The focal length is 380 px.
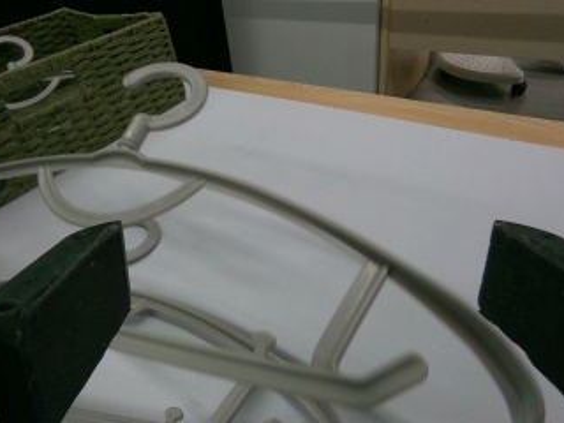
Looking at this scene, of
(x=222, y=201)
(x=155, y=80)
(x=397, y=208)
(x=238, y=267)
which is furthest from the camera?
(x=155, y=80)

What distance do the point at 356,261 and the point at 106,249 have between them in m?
0.232

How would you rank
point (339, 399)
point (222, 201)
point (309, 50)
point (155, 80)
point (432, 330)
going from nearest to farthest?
point (339, 399), point (432, 330), point (222, 201), point (155, 80), point (309, 50)

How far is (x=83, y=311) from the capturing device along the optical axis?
2.89 inches

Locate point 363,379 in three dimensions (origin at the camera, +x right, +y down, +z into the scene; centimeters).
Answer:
(4.6, 9.5, 21.6)

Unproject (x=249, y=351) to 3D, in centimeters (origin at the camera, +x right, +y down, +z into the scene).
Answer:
(-2.1, 8.8, 23.9)

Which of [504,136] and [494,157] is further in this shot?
[504,136]

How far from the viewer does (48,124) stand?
1.376 ft

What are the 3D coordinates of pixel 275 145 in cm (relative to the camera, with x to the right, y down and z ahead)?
(-0.7, -7.5, 43.3)

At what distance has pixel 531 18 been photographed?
3.807 feet

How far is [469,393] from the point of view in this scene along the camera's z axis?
0.211 m

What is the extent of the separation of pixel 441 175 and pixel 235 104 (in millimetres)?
298

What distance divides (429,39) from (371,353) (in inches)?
54.42

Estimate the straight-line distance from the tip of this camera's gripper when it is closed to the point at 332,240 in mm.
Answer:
198

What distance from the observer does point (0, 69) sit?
569 millimetres

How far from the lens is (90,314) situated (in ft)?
0.248

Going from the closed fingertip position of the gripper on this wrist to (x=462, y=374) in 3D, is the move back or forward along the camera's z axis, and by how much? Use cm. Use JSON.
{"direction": "forward", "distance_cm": 10.7}

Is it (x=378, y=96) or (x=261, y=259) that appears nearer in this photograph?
(x=261, y=259)

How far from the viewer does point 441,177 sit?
0.357 m

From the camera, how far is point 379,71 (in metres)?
1.478

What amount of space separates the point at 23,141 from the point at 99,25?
279 millimetres

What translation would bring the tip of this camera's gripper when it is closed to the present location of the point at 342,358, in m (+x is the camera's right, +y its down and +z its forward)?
(0.032, 0.083, 0.121)

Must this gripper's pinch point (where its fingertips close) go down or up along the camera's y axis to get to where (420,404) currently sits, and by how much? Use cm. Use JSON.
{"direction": "down", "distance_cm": 9.8}

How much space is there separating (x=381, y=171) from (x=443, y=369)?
199mm

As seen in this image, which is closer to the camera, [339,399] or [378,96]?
[339,399]

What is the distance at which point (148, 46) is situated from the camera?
1.615ft

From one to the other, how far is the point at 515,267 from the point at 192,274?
252mm
